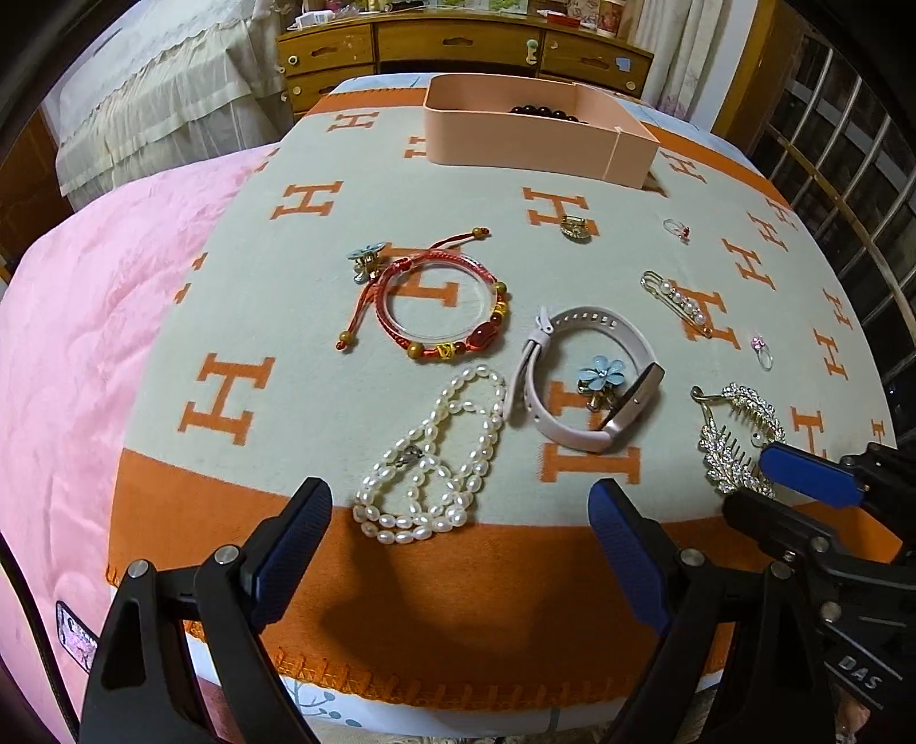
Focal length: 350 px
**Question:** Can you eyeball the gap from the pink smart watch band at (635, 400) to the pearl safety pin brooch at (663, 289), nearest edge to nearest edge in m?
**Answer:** approximately 0.04 m

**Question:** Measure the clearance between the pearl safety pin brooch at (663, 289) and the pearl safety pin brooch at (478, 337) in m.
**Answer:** approximately 0.09 m

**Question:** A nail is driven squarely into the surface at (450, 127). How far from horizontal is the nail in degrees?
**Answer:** approximately 0 deg

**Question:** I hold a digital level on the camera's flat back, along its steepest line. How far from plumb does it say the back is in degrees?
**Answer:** approximately 63 deg

